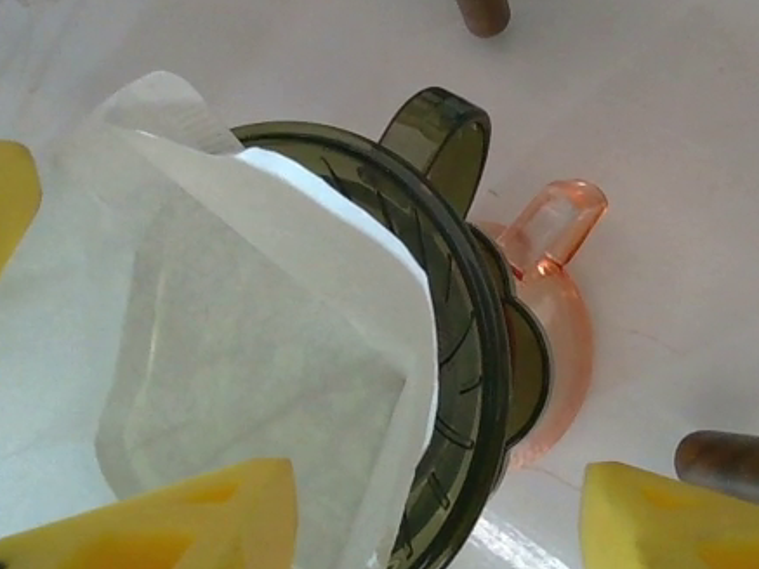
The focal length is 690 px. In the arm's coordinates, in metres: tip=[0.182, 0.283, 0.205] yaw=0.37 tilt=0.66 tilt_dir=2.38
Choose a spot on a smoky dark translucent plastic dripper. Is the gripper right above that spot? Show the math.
Smoky dark translucent plastic dripper: at (464, 288)
Going straight down, the gripper lands at: (505, 446)
Error right in the image ≈ -0.006 m
Error up in the image ≈ 0.030 m
Image right, in the arm's axes = (cos(yaw), sin(yaw)) = (cos(0.37), sin(0.37)) = (0.932, 0.362)
Image up, in the arm's axes = (-sin(yaw), cos(yaw)) = (-0.362, 0.932)
Move = error right · image right + error up · image up = -0.006 · (0.932, 0.362) + 0.030 · (-0.362, 0.932) = (-0.016, 0.026) m
New position = tip + move = (0.182, 0.283) + (-0.016, 0.026) = (0.166, 0.309) m
Length of the move = √((-0.016)² + 0.026²) = 0.031 m
Lined up (within 0.02 m)? 0.031 ≥ 0.02, so no
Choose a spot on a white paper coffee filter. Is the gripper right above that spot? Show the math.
White paper coffee filter: at (226, 337)
Going straight down, the gripper lands at: (505, 446)
Error right in the image ≈ -0.052 m
Error up in the image ≈ 0.020 m
Image right, in the arm's axes = (cos(yaw), sin(yaw)) = (cos(0.37), sin(0.37)) = (0.932, 0.362)
Image up, in the arm's axes = (-sin(yaw), cos(yaw)) = (-0.362, 0.932)
Move = error right · image right + error up · image up = -0.052 · (0.932, 0.362) + 0.020 · (-0.362, 0.932) = (-0.056, 0.000) m
New position = tip + move = (0.182, 0.283) + (-0.056, 0.000) = (0.126, 0.283) m
Length of the move = √((-0.056)² + 0.000²) = 0.056 m
Lined up (within 0.02 m)? 0.056 ≥ 0.02, so no
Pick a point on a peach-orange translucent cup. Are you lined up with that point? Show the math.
Peach-orange translucent cup: at (568, 299)
Going straight down, the gripper lands at: (505, 446)
Error right in the image ≈ -0.004 m
Error up in the image ≈ 0.036 m
Image right, in the arm's axes = (cos(yaw), sin(yaw)) = (cos(0.37), sin(0.37)) = (0.932, 0.362)
Image up, in the arm's axes = (-sin(yaw), cos(yaw)) = (-0.362, 0.932)
Move = error right · image right + error up · image up = -0.004 · (0.932, 0.362) + 0.036 · (-0.362, 0.932) = (-0.017, 0.032) m
New position = tip + move = (0.182, 0.283) + (-0.017, 0.032) = (0.165, 0.315) m
Length of the move = √((-0.017)² + 0.032²) = 0.036 m
Lined up (within 0.02 m)? 0.036 ≥ 0.02, so no
